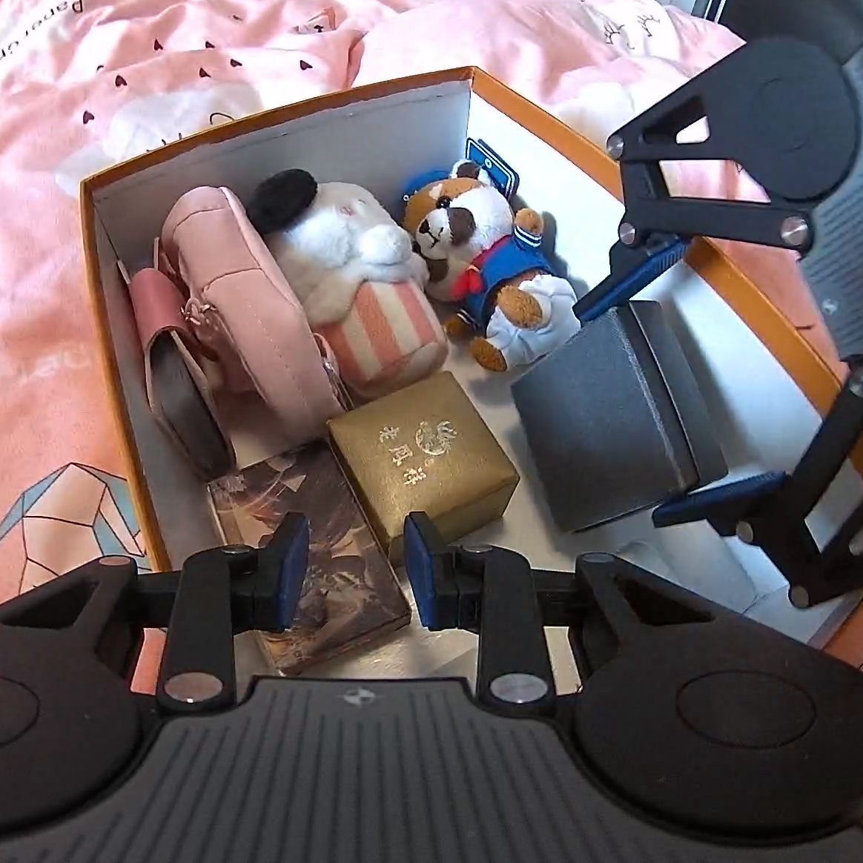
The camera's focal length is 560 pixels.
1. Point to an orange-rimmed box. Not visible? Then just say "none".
(x=283, y=116)
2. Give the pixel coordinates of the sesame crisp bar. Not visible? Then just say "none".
none
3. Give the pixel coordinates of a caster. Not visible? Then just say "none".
none
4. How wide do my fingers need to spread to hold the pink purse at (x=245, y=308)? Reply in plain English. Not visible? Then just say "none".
4.4 cm or so.
